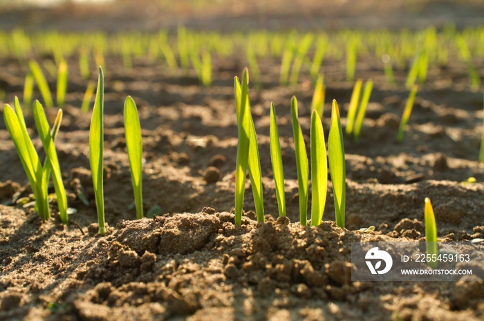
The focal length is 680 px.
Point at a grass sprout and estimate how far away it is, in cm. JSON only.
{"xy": [97, 150], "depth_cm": 36.4}
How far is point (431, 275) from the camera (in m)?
0.313
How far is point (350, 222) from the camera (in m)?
0.411
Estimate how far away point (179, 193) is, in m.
0.457
